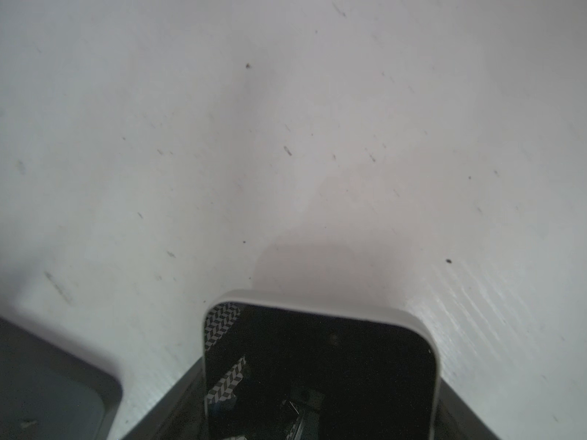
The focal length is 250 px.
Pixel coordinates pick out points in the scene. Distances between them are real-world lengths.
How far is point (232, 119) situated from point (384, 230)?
6.5 cm

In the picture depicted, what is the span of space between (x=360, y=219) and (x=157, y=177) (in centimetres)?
7.5

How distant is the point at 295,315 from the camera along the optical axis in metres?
0.074

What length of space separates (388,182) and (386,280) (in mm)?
32

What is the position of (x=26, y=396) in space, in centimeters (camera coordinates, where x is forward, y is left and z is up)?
(8.8, 9.4, -5.8)

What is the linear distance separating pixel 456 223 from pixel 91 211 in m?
0.132

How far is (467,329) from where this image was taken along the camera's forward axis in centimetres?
8.2

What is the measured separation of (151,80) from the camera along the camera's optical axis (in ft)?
0.303

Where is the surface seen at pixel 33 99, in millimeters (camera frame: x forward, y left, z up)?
(96, 94, 41)

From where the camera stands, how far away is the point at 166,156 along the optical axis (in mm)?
92

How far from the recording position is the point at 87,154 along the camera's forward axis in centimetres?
9.5

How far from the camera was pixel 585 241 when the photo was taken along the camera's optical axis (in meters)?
0.079

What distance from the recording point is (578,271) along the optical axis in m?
0.079

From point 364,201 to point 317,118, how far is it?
32mm

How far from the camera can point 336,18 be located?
0.285ft

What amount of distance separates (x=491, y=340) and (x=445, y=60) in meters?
0.092

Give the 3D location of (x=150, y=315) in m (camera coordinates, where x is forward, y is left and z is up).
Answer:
(0.093, 0.053, -0.034)

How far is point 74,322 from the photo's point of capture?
95 mm
